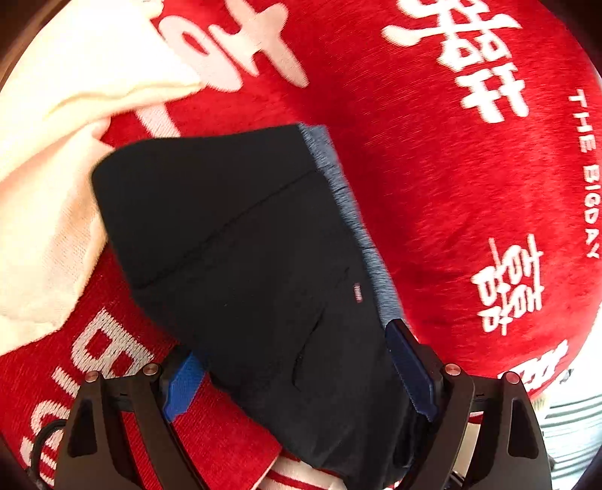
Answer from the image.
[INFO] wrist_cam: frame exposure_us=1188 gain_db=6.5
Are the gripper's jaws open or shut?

open

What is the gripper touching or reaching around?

a piece of black fabric

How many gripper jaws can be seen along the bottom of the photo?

Two gripper jaws can be seen.

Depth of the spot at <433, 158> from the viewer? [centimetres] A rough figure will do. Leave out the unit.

19

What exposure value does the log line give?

The log line gives an exposure of 1188 microseconds.

